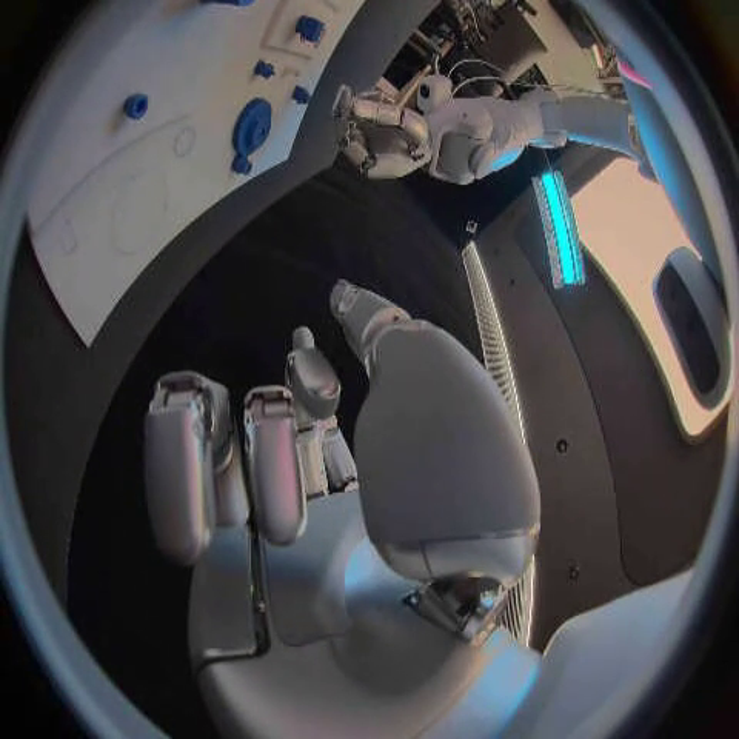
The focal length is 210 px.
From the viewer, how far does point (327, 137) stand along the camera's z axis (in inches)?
15.97

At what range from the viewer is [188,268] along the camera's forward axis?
0.22 m

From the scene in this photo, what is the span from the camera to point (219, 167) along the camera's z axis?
0.523 ft

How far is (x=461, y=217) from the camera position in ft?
7.81

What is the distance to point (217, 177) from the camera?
0.553 feet

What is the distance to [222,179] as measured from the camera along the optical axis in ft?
0.58
